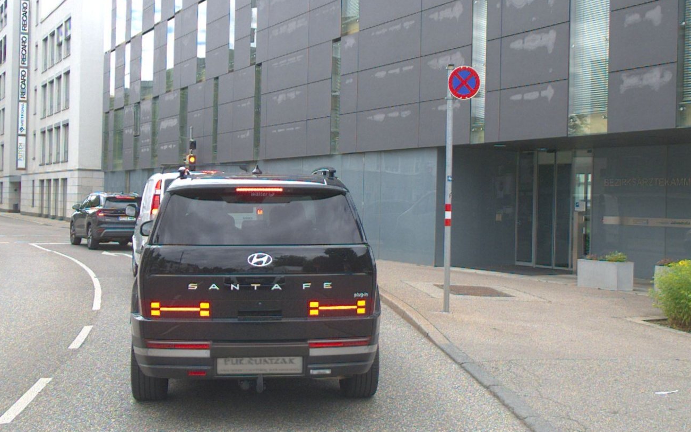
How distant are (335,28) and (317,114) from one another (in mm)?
2520

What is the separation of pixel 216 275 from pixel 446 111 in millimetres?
15067

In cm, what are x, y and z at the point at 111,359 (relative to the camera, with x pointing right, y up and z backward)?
(-229, -134, -830)

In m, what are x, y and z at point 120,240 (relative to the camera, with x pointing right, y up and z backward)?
(-6.65, -0.69, -24.93)

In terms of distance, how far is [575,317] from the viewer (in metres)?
11.2

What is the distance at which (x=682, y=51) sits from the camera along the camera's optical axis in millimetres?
14797

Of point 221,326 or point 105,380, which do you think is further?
point 105,380

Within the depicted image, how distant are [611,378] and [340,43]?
18713 mm

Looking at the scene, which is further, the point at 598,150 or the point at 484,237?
the point at 484,237

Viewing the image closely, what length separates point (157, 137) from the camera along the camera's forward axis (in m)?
40.1

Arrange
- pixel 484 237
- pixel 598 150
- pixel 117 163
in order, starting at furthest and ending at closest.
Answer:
pixel 117 163 → pixel 484 237 → pixel 598 150

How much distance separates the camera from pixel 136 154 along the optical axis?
4299cm

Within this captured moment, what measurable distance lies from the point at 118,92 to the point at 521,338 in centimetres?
3984

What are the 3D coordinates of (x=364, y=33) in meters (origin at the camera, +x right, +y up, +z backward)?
(0.51, 4.78, -23.55)

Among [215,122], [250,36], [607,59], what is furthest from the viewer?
[215,122]

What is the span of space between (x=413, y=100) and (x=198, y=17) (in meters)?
16.4

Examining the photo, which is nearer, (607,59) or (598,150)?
(607,59)

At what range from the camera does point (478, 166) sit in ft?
70.2

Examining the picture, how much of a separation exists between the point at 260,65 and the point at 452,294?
18.3 meters

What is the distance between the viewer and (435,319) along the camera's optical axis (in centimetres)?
1051

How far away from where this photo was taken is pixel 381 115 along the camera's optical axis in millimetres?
22848

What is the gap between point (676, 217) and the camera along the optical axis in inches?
730

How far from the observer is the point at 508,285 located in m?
15.6
